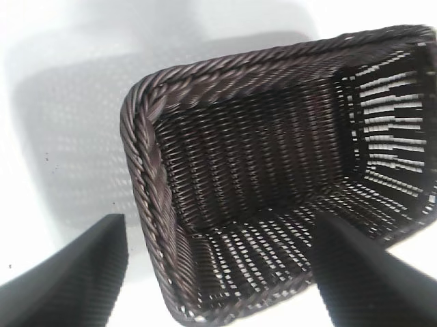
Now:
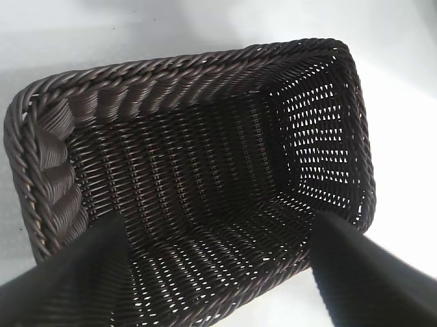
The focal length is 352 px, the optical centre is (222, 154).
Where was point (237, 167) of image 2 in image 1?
[306, 152]
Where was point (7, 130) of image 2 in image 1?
[123, 121]
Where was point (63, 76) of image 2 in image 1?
[170, 71]
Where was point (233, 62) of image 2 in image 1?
[321, 52]
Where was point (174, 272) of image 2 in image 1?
[250, 250]
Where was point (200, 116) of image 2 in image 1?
[273, 102]
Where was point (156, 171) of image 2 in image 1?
[230, 155]
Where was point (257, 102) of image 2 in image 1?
[330, 87]
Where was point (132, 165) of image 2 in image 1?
[209, 148]
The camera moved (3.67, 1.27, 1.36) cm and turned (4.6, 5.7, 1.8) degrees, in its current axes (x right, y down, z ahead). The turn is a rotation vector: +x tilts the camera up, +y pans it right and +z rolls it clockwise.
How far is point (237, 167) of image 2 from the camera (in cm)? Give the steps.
In image 1: (306, 152)
Lens distortion: small
Without the rotation = (306, 152) rotated by (-4.6, -5.7, -1.8) degrees = (270, 178)
Disparity in x = 270 - 237 = 33 px
Pixels from centre = 270 - 222 = 48 px
Depth = (focal length * move right - pixels from centre * move ahead) / disparity = (352 * 3.67 - 48 * 1.36) / 33 = (1291.84 - 65.28) / 33 = 1226.56 / 33 = 37.2 cm
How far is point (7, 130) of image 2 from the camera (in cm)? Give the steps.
In image 1: (123, 121)
Lens distortion: small
Without the rotation = (123, 121) rotated by (-4.6, -5.7, -1.8) degrees = (84, 153)
Disparity in x = 84 - 7 = 77 px
Pixels from centre = 84 - 222 = -138 px
Depth = (focal length * move right - pixels from centre * move ahead) / disparity = (352 * 3.67 - (-138) * 1.36) / 77 = (1291.84 - (-187.68)) / 77 = 1479.52 / 77 = 19.2 cm
